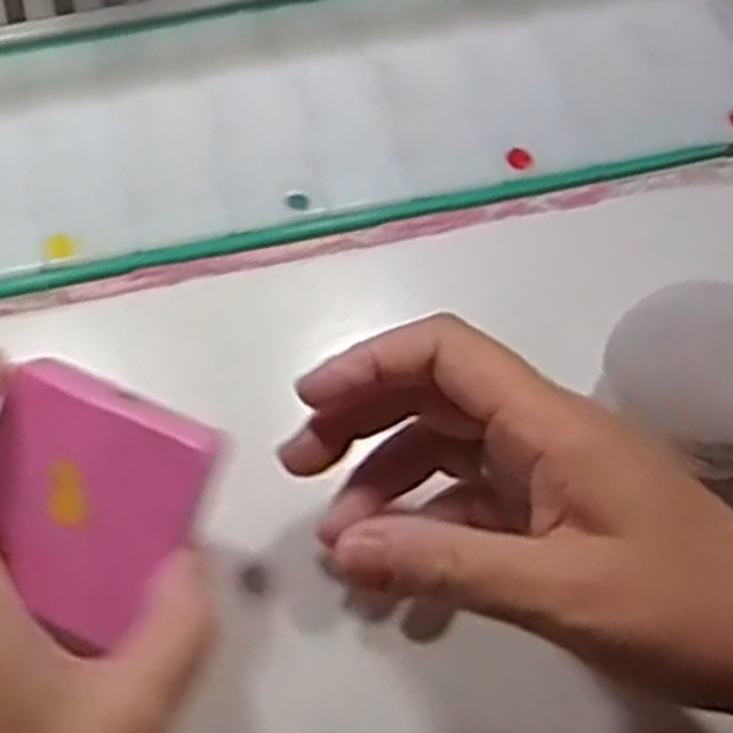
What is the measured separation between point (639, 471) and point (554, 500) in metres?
0.02

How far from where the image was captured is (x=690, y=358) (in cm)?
36.2

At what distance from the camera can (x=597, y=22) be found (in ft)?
1.57

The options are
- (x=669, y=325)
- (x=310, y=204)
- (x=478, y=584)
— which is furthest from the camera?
(x=310, y=204)

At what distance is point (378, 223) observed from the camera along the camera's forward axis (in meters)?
0.42

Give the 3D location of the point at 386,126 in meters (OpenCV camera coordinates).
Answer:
(0.008, -0.101, 0.440)

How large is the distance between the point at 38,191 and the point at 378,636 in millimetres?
208

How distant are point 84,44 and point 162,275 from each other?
11.9 centimetres

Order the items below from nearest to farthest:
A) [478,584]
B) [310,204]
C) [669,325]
1. [478,584]
2. [669,325]
3. [310,204]

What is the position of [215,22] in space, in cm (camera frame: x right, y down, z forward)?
(-6.6, -15.3, 44.7)

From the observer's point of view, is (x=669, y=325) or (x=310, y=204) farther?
(x=310, y=204)

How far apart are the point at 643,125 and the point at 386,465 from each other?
207mm

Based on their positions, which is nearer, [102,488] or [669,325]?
[102,488]

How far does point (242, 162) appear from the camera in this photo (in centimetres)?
42.1

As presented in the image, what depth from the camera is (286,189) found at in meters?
0.42

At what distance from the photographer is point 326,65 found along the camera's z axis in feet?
1.46

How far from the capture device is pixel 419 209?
16.89 inches

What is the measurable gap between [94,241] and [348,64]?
137mm

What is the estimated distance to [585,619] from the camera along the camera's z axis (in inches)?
10.97

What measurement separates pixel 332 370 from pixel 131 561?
3.15 inches

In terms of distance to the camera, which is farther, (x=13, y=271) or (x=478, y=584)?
(x=13, y=271)

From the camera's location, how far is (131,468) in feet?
0.99

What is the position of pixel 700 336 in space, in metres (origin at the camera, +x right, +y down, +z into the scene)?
(0.102, -0.012, 0.360)
